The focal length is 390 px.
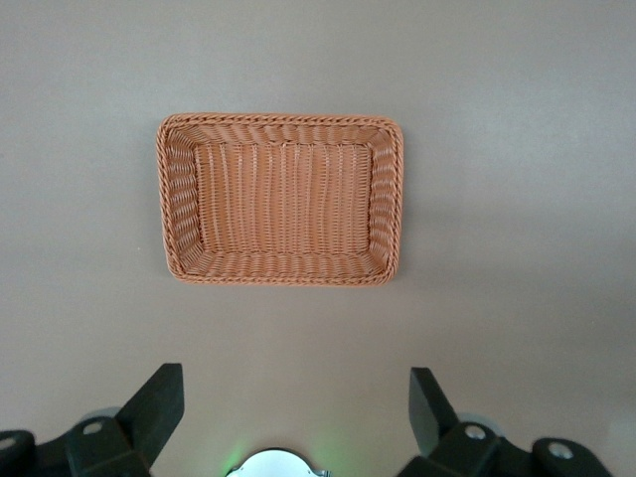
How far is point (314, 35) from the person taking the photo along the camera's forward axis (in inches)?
22.16

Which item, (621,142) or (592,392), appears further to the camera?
(592,392)

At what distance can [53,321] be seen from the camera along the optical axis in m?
0.65

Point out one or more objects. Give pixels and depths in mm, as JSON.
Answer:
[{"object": "brown basket", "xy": [180, 198], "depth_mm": 575}]

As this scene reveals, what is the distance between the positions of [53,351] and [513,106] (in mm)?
863

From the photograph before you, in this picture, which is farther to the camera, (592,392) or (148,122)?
(592,392)

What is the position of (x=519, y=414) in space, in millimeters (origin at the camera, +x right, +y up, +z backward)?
(364, -316, -702)

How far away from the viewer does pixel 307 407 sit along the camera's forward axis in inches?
27.31

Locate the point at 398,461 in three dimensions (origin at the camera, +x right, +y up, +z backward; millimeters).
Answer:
(147, -412, -720)

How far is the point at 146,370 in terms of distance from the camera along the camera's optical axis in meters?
0.67

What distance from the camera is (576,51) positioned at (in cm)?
57.2

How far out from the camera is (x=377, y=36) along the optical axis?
56.4cm

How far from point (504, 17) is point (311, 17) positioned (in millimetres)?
283

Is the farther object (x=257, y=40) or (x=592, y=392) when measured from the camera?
(x=592, y=392)

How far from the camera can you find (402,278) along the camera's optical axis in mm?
644

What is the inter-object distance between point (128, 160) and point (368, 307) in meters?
0.45

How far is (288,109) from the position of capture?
585 millimetres

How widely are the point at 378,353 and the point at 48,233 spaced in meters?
0.58
